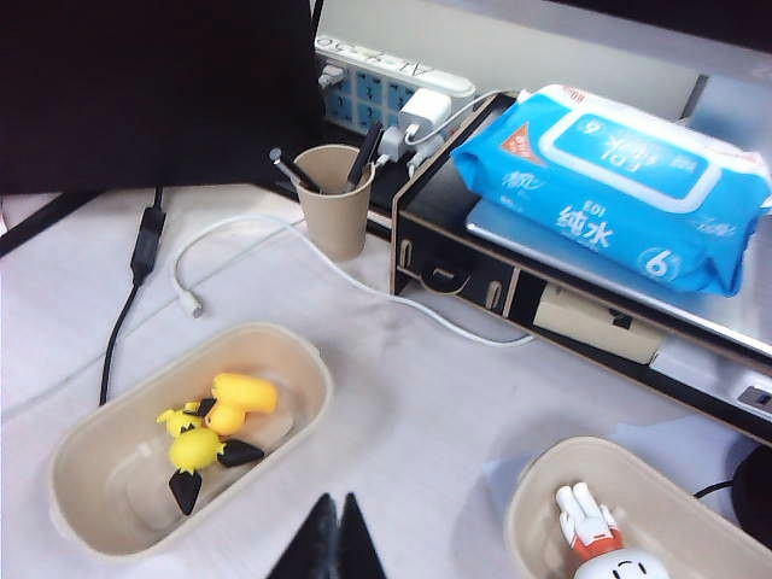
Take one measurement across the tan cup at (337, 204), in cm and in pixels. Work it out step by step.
Real size ≈ 10.9 cm
Opposite edges: (333, 145), (341, 260)
Size in the image = sqrt((341 - 333)^2 + (260 - 145)^2) = 115 px
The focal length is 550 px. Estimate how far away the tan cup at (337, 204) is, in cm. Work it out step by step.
Distance from the camera = focal length * real size / size in the image = 550 * 10.9 / 115 = 52.1 cm
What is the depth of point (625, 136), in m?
0.41
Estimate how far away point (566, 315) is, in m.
0.42
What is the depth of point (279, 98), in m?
0.47
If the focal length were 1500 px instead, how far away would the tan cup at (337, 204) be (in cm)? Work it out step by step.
Distance from the camera = focal length * real size / size in the image = 1500 * 10.9 / 115 = 142.2 cm
